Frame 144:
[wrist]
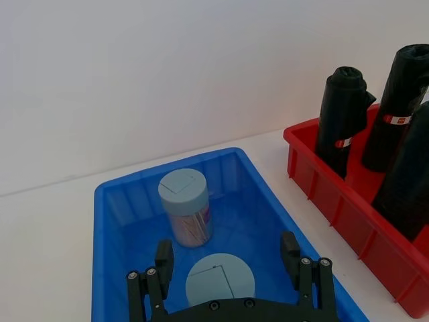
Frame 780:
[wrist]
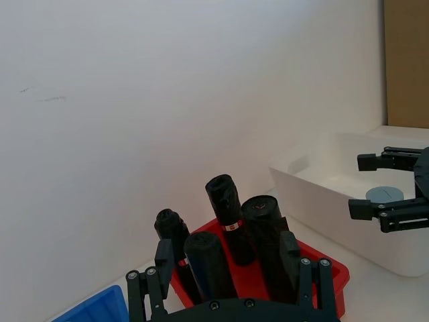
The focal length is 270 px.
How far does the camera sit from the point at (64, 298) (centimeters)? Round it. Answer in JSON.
{"answer_cm": 48}
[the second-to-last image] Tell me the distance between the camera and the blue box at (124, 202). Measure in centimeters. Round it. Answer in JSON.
{"answer_cm": 31}
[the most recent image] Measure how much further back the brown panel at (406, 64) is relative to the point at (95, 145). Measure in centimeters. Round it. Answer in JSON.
{"answer_cm": 27}
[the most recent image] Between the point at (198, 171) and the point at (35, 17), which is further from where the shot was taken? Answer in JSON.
{"answer": "point at (198, 171)"}
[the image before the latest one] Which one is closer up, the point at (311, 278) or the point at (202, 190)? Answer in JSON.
{"answer": "point at (311, 278)"}
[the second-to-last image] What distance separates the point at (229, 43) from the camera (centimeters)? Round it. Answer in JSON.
{"answer_cm": 37}
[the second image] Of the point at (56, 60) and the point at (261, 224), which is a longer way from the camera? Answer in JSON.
{"answer": "point at (56, 60)"}
